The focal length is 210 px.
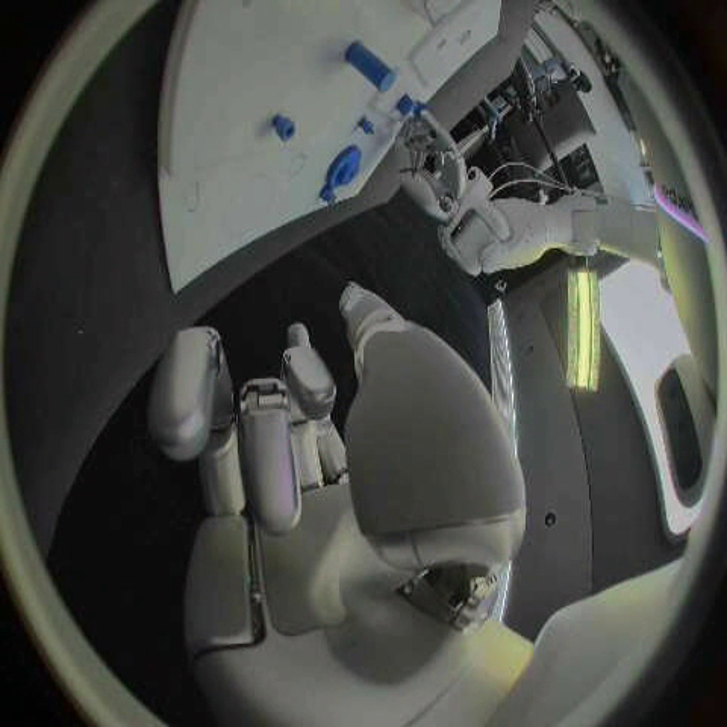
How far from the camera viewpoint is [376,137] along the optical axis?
24.0 centimetres

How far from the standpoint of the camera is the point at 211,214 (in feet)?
0.421

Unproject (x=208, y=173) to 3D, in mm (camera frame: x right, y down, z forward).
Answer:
(-106, -108, 96)

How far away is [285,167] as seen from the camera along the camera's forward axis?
162mm

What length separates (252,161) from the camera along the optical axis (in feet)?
0.402

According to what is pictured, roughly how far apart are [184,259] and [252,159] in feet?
0.300

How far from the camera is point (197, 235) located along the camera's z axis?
13.0cm

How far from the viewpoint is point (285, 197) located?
8.11 inches

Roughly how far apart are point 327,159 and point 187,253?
187mm

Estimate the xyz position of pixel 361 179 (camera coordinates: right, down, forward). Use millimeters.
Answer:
(6, -299, 349)

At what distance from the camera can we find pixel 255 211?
18.0 centimetres

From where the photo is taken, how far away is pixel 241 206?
0.510 ft

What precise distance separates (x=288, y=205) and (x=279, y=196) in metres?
0.032

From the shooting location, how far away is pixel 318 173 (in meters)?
0.219

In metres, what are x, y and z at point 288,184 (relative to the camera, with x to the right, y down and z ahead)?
(-0.079, -0.164, 0.190)
